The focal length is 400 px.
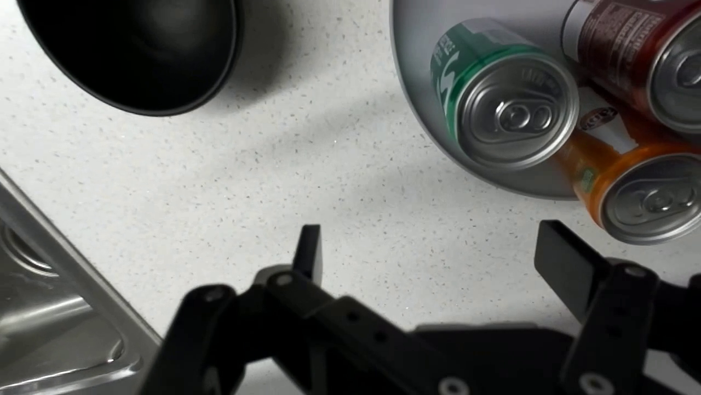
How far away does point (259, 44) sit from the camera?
27.6cm

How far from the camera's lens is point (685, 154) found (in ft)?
0.600

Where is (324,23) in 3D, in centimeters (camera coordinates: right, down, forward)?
(-2.0, -11.2, 26.5)

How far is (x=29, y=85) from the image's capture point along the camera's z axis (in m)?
0.307

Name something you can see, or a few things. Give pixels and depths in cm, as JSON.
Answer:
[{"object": "orange can", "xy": [594, 159], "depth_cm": 20.6}]

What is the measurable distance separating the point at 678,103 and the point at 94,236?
44.6 centimetres

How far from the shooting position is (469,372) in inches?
2.79

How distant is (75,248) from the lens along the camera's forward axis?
0.392 meters

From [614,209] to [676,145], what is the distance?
3.9cm

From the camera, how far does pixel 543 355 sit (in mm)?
85

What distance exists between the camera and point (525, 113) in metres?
0.178

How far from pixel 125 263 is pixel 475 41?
376 mm

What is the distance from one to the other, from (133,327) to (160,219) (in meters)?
0.165

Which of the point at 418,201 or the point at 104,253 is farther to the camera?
the point at 104,253

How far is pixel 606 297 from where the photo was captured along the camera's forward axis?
0.095 m

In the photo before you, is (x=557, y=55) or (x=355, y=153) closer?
(x=557, y=55)

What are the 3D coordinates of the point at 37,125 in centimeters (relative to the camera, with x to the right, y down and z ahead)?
(-25.6, -5.5, 32.4)

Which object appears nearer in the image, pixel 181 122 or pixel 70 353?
pixel 181 122
